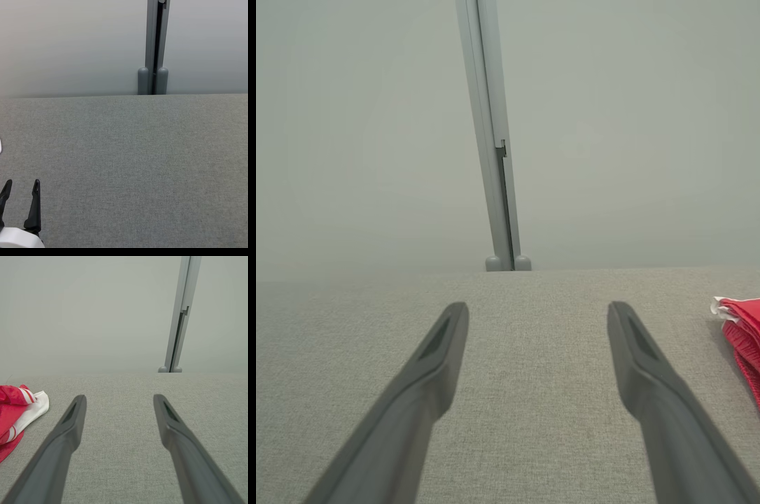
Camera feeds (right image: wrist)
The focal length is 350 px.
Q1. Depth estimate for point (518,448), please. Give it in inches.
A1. 9.3 in

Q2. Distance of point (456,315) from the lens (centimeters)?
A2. 9.7 cm

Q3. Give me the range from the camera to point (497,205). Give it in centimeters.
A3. 79.7 cm

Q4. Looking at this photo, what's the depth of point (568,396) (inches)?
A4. 10.7 in

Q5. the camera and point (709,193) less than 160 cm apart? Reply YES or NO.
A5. YES

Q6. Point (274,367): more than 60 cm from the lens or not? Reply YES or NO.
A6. NO

